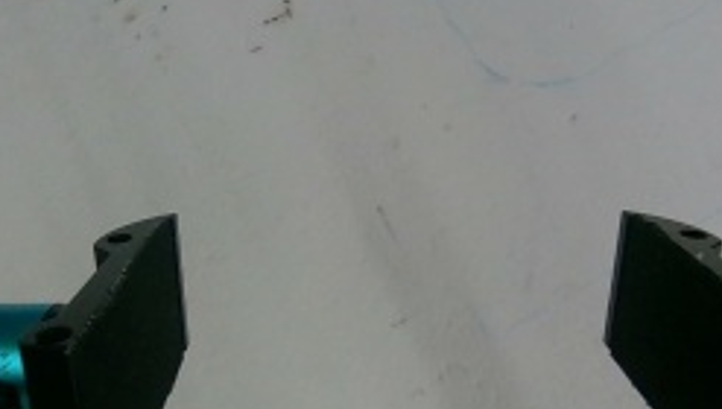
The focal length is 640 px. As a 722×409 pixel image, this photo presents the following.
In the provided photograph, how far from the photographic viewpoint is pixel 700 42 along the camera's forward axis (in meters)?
0.259

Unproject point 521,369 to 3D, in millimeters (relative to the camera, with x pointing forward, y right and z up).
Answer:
(246, 61, -64)

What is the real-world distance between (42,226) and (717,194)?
0.890 ft

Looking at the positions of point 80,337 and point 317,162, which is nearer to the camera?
point 80,337

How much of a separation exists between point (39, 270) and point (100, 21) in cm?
10.9

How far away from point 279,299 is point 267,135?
0.219 ft

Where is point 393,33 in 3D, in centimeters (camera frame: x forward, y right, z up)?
(26.3, 1.3, 7.0)

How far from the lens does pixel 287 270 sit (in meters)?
0.253

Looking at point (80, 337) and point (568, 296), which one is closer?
point (80, 337)

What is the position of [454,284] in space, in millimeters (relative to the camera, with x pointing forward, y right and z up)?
(251, 36, -32)

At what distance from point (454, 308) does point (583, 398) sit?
59 millimetres

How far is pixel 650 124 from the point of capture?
25.6cm

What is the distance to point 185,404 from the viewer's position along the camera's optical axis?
0.248m

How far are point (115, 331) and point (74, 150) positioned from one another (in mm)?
211

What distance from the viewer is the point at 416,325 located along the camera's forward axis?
249mm

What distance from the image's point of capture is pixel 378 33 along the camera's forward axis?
0.864 ft

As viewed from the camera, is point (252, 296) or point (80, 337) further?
point (252, 296)

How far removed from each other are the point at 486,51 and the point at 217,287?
145 millimetres

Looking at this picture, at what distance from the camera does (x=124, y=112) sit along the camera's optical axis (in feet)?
0.864

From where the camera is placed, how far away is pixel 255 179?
25.8 cm

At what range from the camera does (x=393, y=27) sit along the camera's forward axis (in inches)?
10.38
